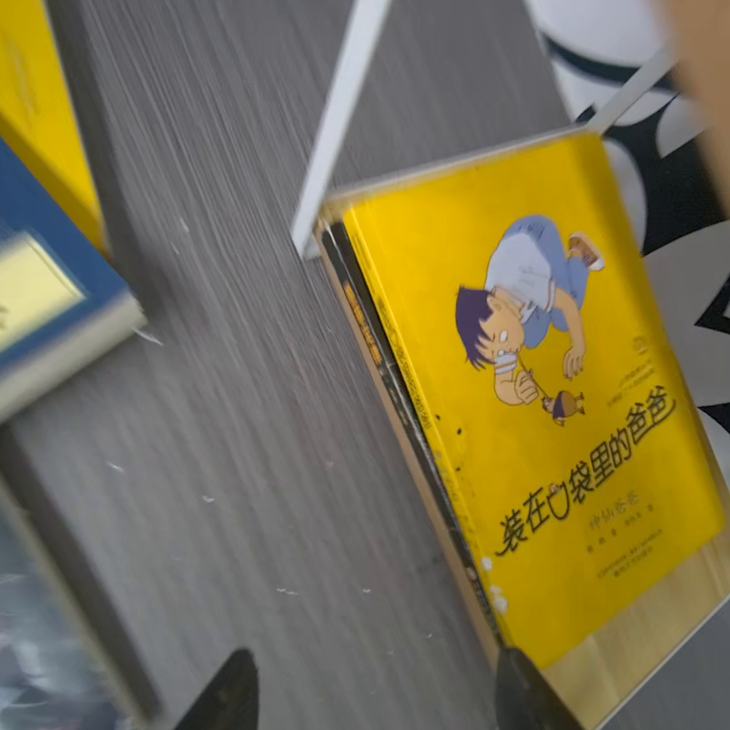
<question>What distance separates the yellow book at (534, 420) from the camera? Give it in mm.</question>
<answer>223 millimeters.</answer>
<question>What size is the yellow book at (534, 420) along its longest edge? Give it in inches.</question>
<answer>8.6 inches.</answer>
